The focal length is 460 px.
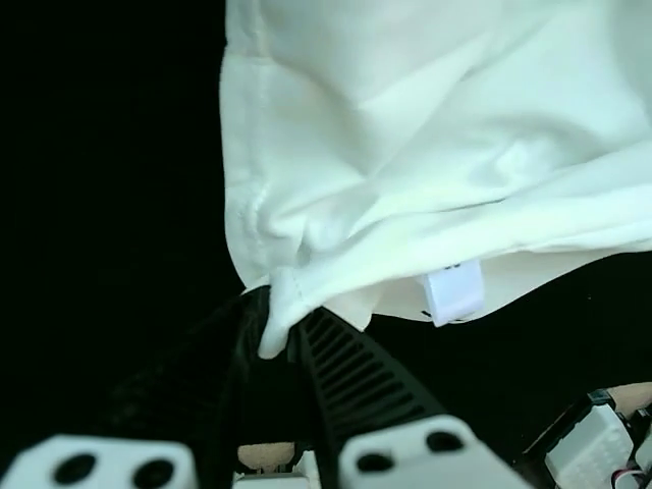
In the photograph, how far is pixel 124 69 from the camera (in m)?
0.171

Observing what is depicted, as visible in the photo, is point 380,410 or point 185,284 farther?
point 185,284

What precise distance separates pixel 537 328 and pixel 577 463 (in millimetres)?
92

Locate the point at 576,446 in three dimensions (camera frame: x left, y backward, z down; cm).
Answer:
(-14.2, -25.3, 11.4)

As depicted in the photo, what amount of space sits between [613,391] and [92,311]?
26.5cm

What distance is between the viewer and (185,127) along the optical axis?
18.0 centimetres

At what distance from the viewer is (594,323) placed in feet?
0.735

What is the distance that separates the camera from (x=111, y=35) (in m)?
0.166

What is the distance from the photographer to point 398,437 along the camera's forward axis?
0.259ft

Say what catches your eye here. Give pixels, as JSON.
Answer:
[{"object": "small white tag", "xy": [453, 290]}]

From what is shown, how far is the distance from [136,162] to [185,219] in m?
0.030

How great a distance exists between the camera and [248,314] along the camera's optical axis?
120mm

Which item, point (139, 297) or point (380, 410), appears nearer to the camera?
point (380, 410)

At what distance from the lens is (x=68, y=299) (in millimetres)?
214

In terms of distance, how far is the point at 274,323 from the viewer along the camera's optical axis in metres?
0.125

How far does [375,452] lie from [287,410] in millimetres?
183

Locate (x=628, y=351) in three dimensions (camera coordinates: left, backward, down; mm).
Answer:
(-156, -231, 57)

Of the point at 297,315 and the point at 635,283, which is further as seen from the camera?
the point at 635,283
